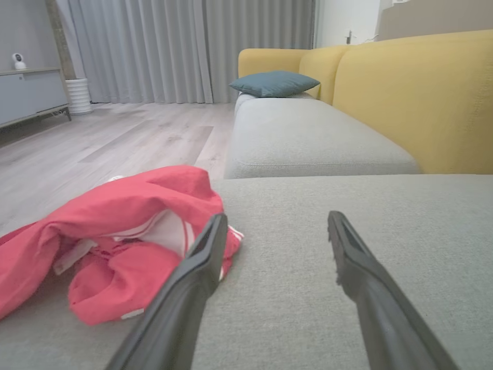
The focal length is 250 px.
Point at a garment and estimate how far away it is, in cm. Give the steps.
Position in the image: (123, 230)
Edge pixels: (53, 211), (108, 320)
Size in the image = √((108 - 53)² + (320 - 211)²) = 122 px
Physical size ≈ 10.1 cm
Depth = focal length · physical size / size in the image = 250 · 10.1 / 122 = 20.7 cm
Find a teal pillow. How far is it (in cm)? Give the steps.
Position in the image: (277, 83)
Edge pixels: (230, 84), (318, 84)
Size in the image = 318 - 230 = 88 px
Physical size ≈ 64.2 cm
Depth = focal length · physical size / size in the image = 250 · 64.2 / 88 = 182.4 cm
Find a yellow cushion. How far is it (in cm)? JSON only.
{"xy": [464, 94], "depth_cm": 61.9}
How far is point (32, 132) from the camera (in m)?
2.121
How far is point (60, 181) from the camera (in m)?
1.295
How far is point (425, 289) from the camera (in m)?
0.252
